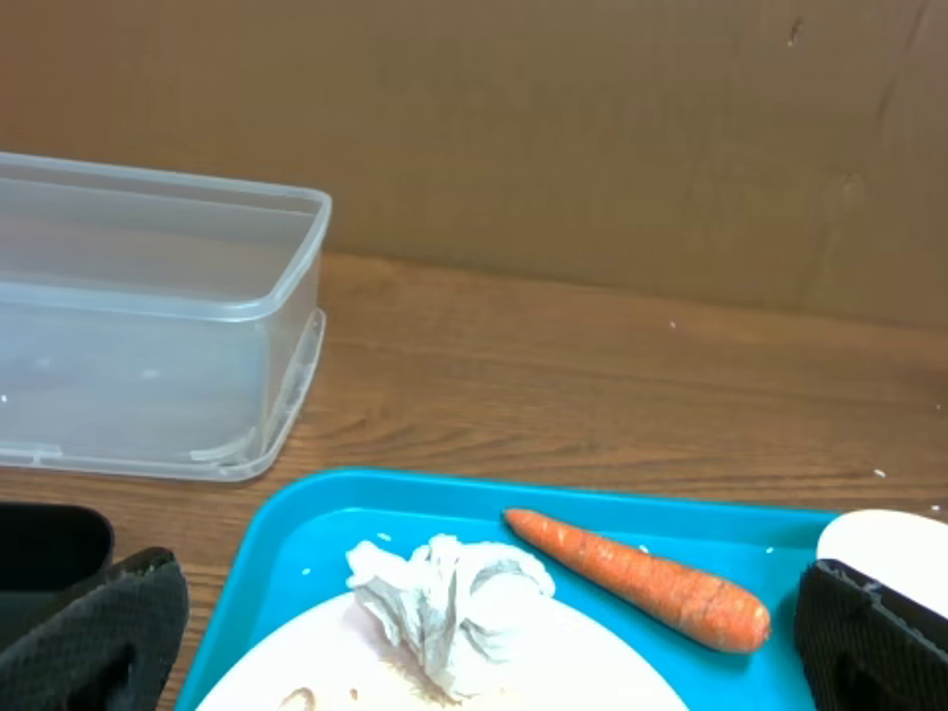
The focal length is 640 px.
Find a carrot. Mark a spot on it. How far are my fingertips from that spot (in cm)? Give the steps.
Where the fingertips would meet: at (487, 584), depth ≈ 9.5 cm
Carrot: at (686, 599), depth ≈ 27.7 cm
Forward = object depth − fingertip depth = 27.7 − 9.5 = 18.2 cm
Right of the fingertips ≈ 8.5 cm
Down from the fingertips ≈ 7.1 cm
Straight-line distance = √(forward² + right² + down²) = √(18.2² + 8.5² + 7.1²) = 21.3 cm
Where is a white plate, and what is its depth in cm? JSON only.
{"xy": [326, 654], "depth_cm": 24.7}
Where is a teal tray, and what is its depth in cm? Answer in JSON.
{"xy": [344, 506], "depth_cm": 32.2}
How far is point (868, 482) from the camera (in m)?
0.41
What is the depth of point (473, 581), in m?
0.25
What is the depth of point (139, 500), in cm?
31.3
